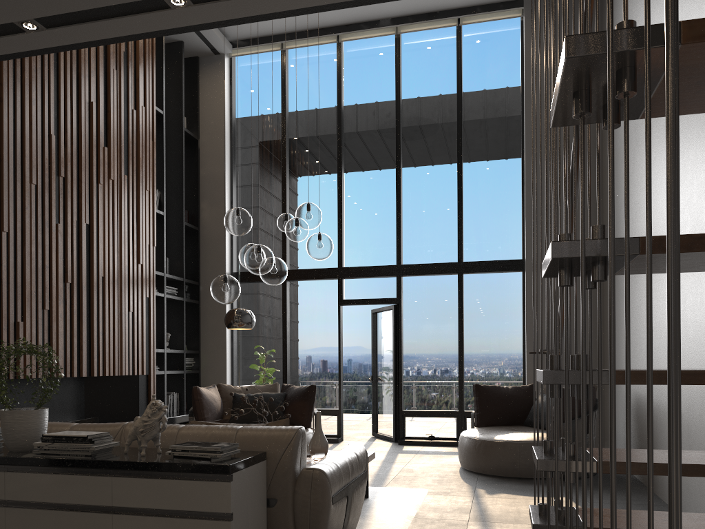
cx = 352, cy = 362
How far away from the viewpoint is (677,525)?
1.38 feet

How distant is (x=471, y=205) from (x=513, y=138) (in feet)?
3.43

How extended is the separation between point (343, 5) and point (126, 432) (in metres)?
2.28

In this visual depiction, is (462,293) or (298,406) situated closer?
(298,406)

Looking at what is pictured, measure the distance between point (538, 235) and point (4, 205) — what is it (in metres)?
6.08

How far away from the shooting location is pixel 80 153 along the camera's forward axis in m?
6.25

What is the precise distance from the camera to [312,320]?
8912 mm

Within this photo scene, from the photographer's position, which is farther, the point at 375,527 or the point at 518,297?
the point at 518,297

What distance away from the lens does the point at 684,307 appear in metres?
4.31

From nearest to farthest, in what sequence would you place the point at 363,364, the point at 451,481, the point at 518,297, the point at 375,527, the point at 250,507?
the point at 250,507 < the point at 375,527 < the point at 451,481 < the point at 518,297 < the point at 363,364

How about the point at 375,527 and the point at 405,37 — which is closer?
the point at 375,527

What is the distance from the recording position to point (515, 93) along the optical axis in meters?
8.21

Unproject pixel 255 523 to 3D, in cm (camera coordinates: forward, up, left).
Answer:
(280, -75, 45)

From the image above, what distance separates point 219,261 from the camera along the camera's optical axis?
8975 millimetres

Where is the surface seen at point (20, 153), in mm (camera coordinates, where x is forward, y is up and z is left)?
(5469, 1899, 3015)

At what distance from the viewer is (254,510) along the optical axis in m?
2.78

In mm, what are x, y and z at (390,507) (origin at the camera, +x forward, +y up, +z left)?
(4631, -1116, -294)

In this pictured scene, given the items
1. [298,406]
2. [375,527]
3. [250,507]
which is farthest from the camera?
[298,406]

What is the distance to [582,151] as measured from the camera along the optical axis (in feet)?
2.91

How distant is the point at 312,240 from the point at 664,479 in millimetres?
3476

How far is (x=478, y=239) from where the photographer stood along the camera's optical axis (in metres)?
8.33

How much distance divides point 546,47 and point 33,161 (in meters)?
5.41

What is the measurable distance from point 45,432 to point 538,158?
274 inches
